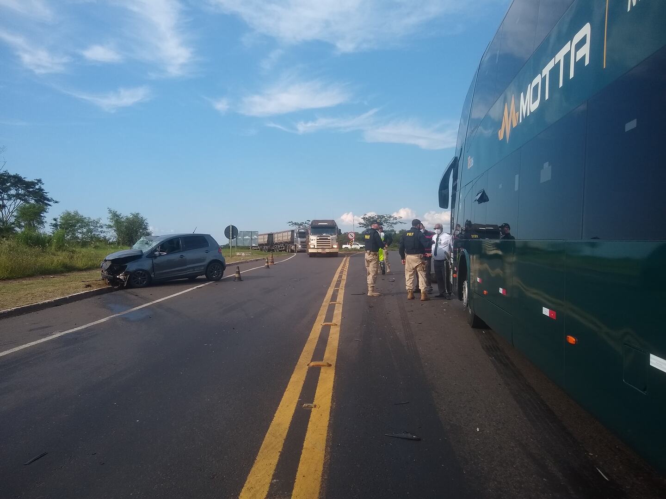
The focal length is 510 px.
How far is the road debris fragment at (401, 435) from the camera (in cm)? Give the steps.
Edge pixels: (385, 433), (420, 438)
True size ≈ 29.2 cm
Size in the image = √((420 − 385)² + (438 − 433)²) = 35 px
Depth = focal length × true size / size in the image = 510 × 29.2 / 35 = 425.5 cm
